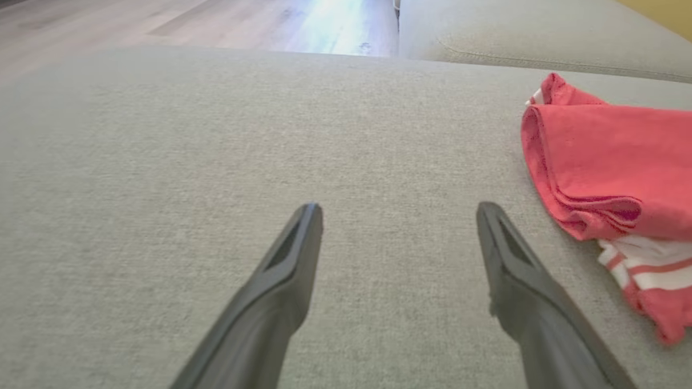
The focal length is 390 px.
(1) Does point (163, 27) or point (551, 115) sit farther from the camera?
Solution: point (163, 27)
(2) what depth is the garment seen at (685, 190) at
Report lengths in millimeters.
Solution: 184 mm
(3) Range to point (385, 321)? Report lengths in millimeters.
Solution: 165 mm
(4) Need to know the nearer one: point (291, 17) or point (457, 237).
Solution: point (457, 237)
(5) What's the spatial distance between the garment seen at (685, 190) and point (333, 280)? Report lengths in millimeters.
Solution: 190 mm
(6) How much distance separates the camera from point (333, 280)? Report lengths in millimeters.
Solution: 179 mm
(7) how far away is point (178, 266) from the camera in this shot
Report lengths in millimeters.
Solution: 187 mm
